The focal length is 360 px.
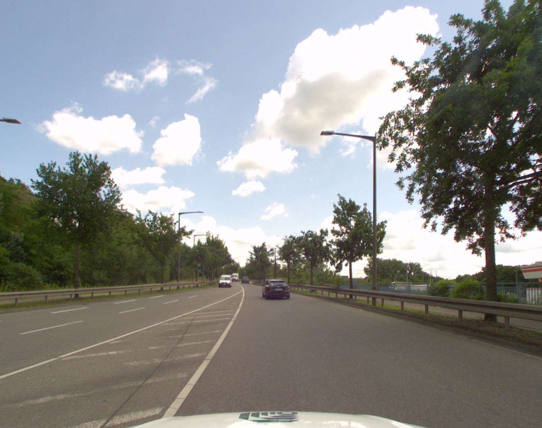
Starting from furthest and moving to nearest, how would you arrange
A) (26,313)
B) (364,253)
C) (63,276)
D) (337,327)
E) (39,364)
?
(63,276)
(364,253)
(26,313)
(337,327)
(39,364)

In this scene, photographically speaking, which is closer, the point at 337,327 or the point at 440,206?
the point at 337,327

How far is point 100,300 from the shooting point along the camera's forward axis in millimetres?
23292

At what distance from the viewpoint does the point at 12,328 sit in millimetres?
11212

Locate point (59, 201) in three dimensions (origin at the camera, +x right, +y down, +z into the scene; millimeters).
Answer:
(-13503, -736, 23102)

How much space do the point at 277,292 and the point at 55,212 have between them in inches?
581

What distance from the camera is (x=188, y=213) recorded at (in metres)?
40.2

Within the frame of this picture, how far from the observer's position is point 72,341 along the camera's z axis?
868 centimetres

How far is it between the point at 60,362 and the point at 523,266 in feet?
89.5

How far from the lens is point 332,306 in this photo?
19130 millimetres

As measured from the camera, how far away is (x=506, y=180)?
34.6 ft

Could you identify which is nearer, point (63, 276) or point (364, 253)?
point (364, 253)

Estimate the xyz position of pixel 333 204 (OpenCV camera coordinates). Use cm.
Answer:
(397, -50, 2357)

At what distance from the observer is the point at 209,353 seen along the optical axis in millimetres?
7112

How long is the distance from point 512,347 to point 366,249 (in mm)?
14725

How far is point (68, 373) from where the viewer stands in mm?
5527

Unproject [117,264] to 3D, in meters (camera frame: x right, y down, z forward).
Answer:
(-16.38, 5.33, 37.54)

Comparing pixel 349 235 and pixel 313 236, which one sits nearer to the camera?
pixel 349 235

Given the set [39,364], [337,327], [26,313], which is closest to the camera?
[39,364]

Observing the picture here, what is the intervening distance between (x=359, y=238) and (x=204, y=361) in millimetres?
17462

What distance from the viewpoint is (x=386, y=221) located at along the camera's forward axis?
75.5ft

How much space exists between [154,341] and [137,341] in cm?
42

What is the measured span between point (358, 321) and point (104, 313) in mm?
11346
